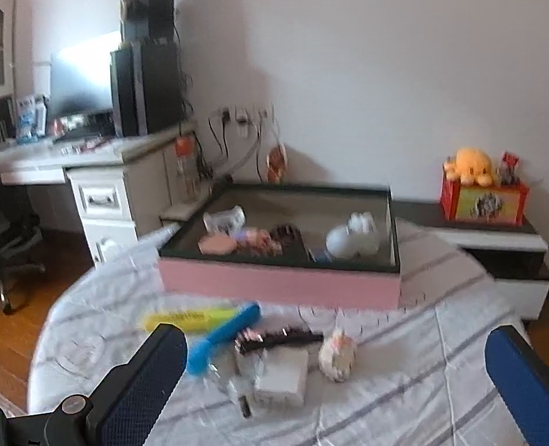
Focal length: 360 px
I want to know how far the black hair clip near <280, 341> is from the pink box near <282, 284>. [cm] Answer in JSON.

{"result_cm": 8.4}

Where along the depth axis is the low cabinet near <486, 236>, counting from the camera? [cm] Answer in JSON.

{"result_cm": 109.6}

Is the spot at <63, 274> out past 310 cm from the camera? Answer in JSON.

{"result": false}

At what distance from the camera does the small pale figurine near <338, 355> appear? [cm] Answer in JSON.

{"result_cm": 28.0}

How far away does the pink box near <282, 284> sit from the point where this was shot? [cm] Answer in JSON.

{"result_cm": 37.9}

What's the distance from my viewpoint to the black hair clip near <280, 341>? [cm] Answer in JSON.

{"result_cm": 30.4}

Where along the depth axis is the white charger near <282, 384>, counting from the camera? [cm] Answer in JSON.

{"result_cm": 26.5}

